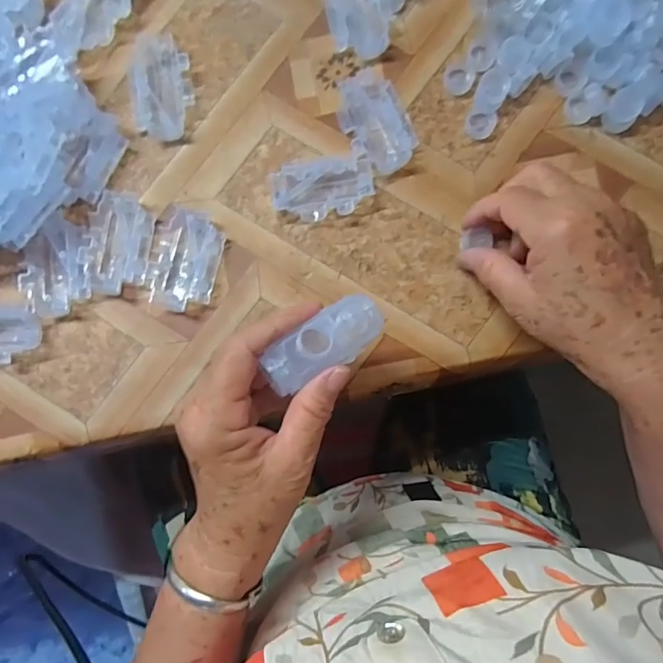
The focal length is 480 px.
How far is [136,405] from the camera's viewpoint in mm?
326

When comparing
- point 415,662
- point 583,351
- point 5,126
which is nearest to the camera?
point 415,662

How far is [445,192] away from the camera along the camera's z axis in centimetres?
36.2

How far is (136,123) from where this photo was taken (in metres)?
0.359

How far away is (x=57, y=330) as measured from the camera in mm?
336

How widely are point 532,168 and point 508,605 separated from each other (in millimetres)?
250

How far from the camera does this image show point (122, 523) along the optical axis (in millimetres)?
610

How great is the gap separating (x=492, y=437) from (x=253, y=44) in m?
0.377

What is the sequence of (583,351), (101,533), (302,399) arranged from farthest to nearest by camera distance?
(101,533)
(583,351)
(302,399)

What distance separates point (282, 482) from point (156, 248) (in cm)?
19.5

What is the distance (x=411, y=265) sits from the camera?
0.349 m

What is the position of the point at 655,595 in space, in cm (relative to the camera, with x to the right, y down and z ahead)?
(15.2, 12.5, 21.8)

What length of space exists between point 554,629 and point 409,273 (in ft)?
0.752

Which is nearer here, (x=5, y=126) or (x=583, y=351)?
(x=583, y=351)

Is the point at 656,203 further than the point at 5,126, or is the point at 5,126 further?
the point at 656,203

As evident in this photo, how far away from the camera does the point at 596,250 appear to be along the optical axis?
27.0 cm

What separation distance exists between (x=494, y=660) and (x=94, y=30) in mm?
464

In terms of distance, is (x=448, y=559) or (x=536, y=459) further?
(x=536, y=459)

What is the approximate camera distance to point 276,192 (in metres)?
0.353

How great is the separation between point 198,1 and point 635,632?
473mm

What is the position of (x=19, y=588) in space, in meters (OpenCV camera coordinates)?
(-0.602, 0.497, 0.843)

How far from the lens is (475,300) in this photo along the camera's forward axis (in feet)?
1.129

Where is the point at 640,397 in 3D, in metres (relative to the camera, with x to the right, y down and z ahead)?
(0.167, 0.038, 0.267)
